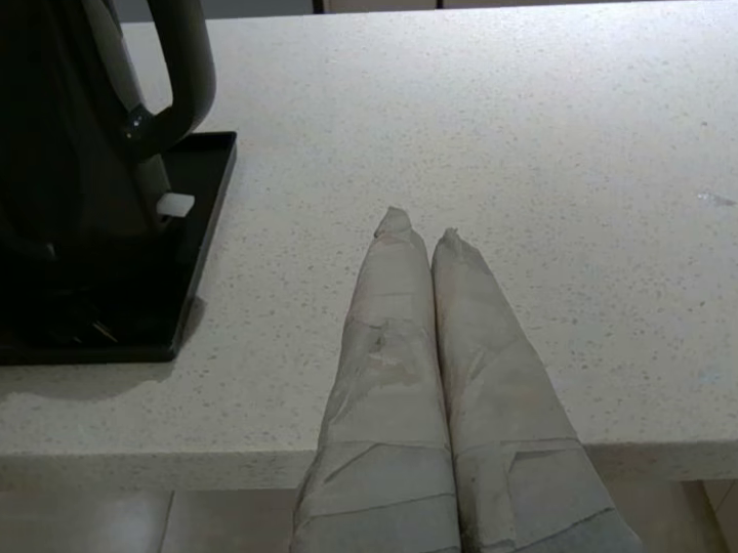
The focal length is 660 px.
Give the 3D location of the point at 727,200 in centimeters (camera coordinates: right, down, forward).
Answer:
(25.5, -5.4, 47.0)

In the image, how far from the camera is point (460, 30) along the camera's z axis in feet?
2.315

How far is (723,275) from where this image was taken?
41.4 cm

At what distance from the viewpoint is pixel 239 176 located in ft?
1.715

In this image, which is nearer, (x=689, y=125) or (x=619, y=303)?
(x=619, y=303)

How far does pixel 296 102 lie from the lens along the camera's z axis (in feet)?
1.990

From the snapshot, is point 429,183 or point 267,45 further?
point 267,45

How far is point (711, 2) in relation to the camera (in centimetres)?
72.6

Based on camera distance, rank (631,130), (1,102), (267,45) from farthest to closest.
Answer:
1. (267,45)
2. (631,130)
3. (1,102)

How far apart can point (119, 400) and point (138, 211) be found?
11.8 centimetres

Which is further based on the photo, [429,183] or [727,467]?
[429,183]

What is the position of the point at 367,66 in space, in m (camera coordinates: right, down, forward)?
(-0.001, -0.205, 0.656)

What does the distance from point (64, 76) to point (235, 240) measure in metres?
0.156

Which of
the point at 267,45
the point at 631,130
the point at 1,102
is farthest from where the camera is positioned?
the point at 267,45

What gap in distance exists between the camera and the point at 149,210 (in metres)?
0.416

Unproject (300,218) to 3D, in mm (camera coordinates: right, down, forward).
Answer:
(-49, -41, 477)

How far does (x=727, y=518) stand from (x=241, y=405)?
42.50 inches

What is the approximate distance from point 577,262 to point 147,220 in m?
0.276

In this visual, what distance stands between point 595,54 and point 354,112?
250mm

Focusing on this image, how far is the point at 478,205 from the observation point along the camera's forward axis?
47.8cm

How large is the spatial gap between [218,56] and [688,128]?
1.491 feet

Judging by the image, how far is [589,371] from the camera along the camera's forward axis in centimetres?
36.4

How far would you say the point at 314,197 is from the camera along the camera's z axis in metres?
0.498
